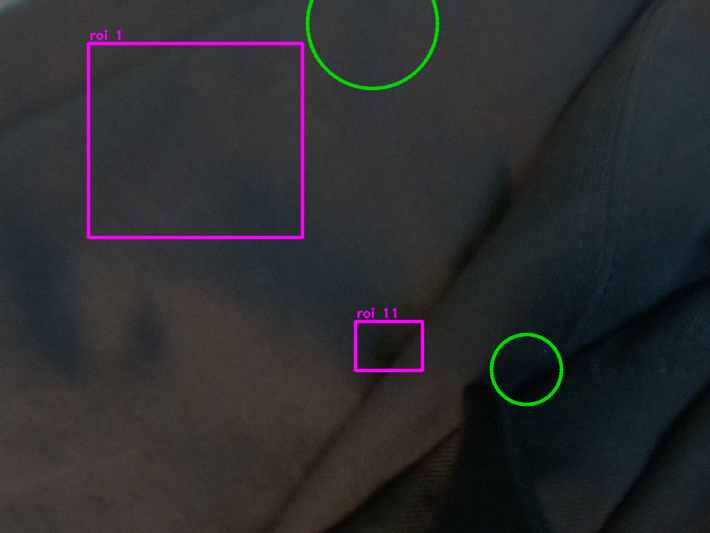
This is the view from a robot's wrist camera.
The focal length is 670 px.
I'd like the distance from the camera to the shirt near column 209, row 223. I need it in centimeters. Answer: 11.4 centimeters
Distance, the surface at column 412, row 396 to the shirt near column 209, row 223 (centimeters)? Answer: 4.5 centimeters
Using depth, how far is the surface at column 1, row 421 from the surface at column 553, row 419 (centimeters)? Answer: 9.1 centimeters
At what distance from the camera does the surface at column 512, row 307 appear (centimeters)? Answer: 10.9 centimeters
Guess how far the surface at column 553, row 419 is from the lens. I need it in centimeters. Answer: 11.3 centimeters
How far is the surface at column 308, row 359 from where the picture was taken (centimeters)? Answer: 11.8 centimeters
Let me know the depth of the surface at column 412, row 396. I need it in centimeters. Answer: 11.1 centimeters
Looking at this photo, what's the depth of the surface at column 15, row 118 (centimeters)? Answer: 11.2 centimeters
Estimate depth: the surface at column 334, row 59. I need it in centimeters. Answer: 11.7 centimeters
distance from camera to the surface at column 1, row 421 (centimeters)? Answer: 11.1 centimeters
